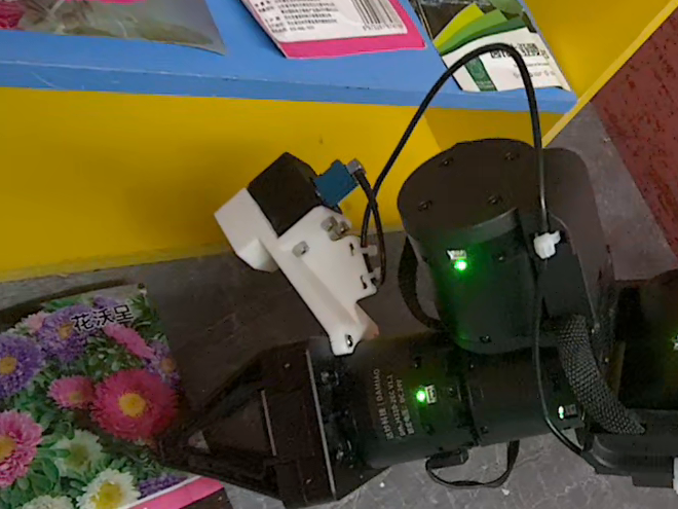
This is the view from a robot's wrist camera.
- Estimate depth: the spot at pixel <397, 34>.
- 0.404m.
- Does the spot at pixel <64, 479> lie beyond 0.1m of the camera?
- Yes.
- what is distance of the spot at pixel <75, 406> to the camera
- 0.376m.
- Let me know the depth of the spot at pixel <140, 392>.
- 0.392m.
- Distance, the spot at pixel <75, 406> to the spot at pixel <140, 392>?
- 0.030m.
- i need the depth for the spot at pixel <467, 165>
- 0.269m.
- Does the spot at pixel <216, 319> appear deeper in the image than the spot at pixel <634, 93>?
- No.
